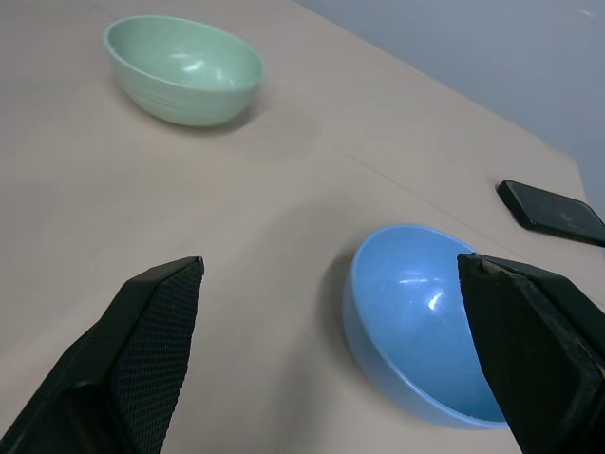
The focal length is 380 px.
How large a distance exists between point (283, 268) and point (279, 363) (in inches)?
2.60

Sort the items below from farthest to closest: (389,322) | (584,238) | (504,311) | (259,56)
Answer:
(584,238)
(259,56)
(389,322)
(504,311)

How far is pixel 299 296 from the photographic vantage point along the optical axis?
244 mm

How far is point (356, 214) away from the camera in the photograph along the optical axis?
1.063ft

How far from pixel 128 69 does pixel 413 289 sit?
0.848 feet

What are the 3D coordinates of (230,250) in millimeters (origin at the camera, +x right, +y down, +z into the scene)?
(-48, 16, 250)

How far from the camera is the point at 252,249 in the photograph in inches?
10.09

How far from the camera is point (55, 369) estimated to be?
6.0cm

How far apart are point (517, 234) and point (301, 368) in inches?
12.34

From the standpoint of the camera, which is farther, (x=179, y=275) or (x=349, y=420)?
(x=349, y=420)

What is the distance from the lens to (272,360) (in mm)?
209

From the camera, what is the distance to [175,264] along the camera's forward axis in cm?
9.3

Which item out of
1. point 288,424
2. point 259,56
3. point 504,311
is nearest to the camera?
point 504,311

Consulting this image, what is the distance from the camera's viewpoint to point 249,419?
0.183m

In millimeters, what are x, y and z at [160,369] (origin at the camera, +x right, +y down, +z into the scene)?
(-28, 28, 73)

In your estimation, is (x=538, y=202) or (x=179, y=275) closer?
(x=179, y=275)

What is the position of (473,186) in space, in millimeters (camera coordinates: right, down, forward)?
(203, -48, 446)

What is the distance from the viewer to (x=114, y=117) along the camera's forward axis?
298 millimetres

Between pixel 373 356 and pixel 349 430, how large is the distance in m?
0.045

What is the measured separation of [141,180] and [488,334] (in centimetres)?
24.7

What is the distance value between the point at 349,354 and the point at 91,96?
0.287 m

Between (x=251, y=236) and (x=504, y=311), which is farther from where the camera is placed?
(x=251, y=236)

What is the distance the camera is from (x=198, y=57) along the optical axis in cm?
36.0
